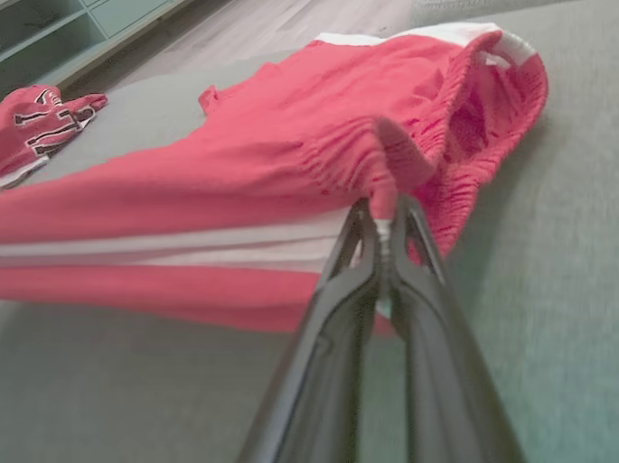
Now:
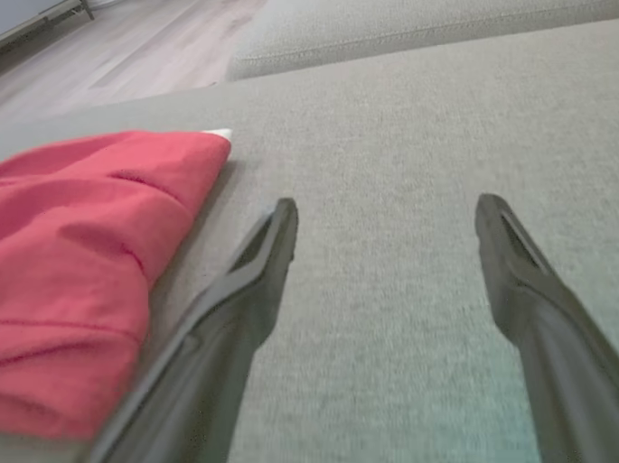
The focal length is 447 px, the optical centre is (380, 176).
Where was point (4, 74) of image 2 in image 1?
[209, 16]
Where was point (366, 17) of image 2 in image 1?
out of view
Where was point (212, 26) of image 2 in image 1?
out of view
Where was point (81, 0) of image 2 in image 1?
out of view
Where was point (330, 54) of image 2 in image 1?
out of view
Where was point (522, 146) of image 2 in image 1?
out of view
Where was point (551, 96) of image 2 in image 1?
out of view
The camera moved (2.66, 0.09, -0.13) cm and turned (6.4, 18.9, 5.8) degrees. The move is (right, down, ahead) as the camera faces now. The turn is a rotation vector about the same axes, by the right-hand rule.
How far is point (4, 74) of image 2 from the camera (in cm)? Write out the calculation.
Same point in image 1: (209, 16)
Lens distortion: too large to triangulate
Depth by eye: about 210.2 cm
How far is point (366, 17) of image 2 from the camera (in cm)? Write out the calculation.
Same point in image 1: out of view, so can't triangulate
Depth by eye: about 56.2 cm
